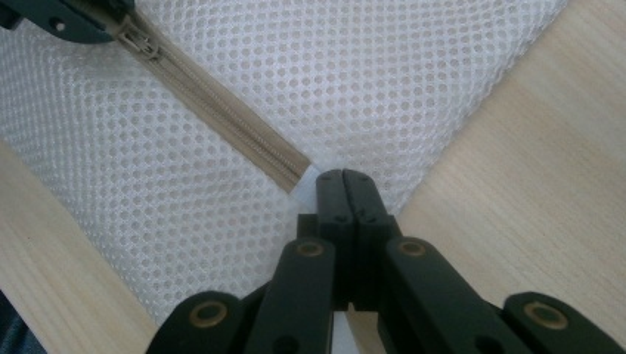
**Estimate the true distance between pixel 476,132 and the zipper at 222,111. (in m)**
approx. 0.090 m

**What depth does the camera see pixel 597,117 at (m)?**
approx. 0.108 m

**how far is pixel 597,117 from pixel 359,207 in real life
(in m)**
approx. 0.095 m

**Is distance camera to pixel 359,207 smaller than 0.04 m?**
no

